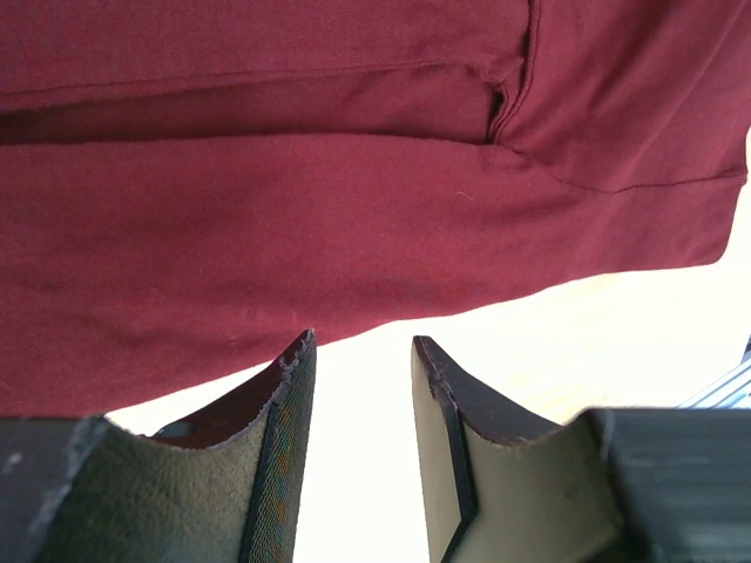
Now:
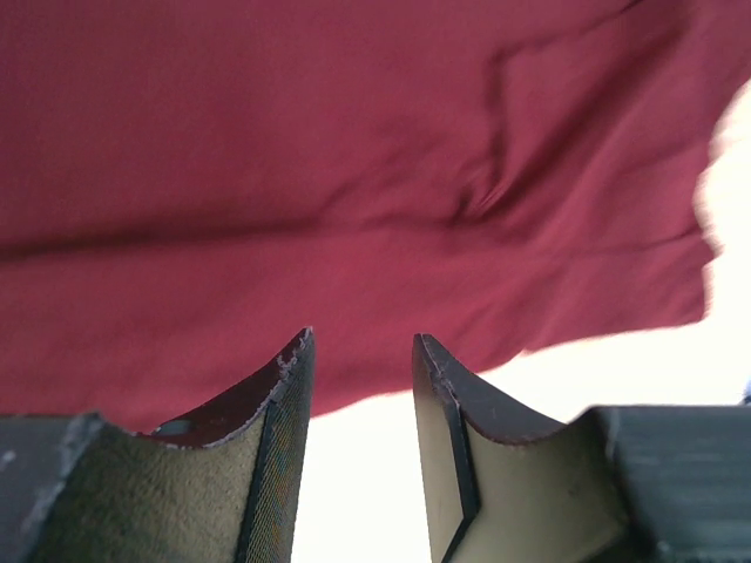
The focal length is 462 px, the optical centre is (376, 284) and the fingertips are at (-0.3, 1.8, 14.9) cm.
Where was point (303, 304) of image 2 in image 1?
[302, 225]
